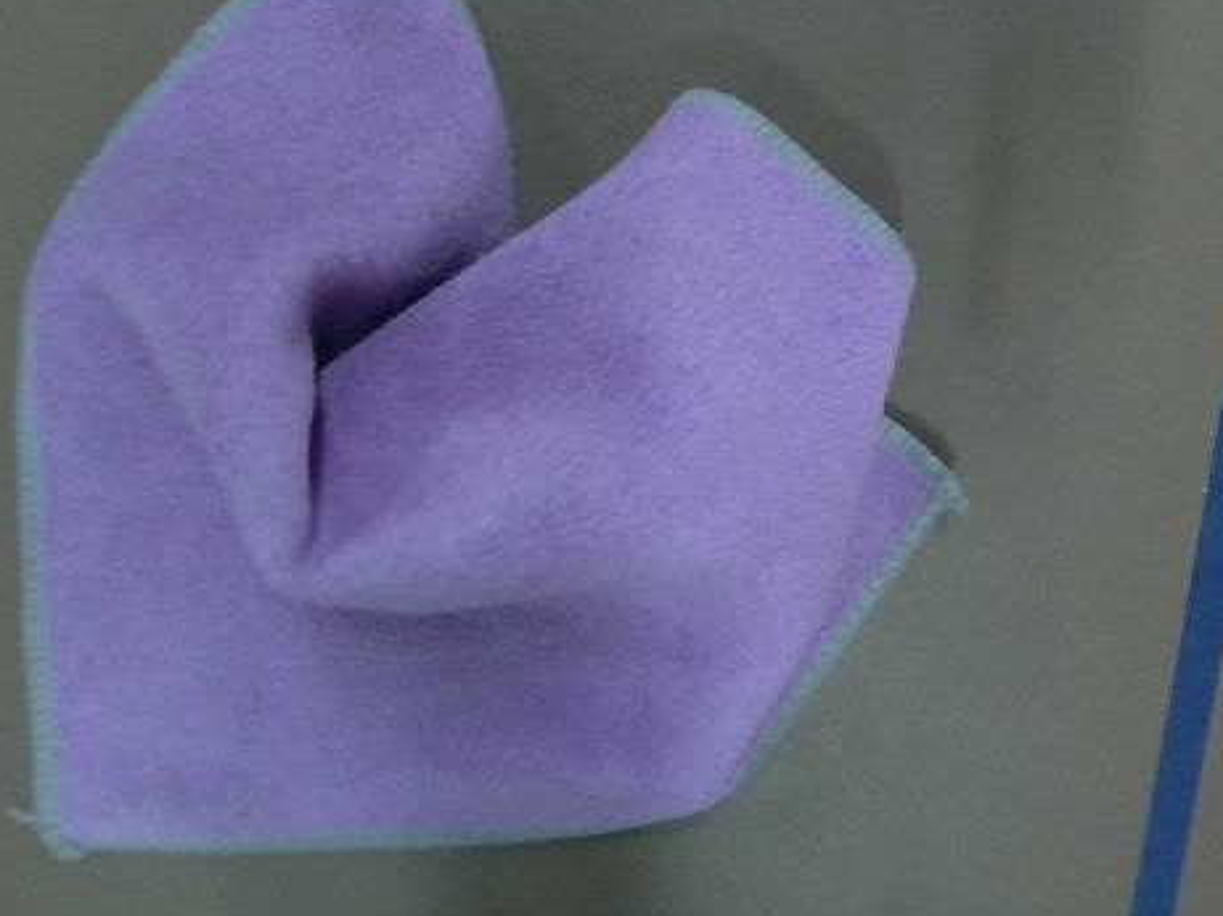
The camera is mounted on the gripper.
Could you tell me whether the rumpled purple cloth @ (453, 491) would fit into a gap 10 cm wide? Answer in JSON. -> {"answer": false}
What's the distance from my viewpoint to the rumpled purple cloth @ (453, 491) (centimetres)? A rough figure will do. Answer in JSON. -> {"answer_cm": 20}
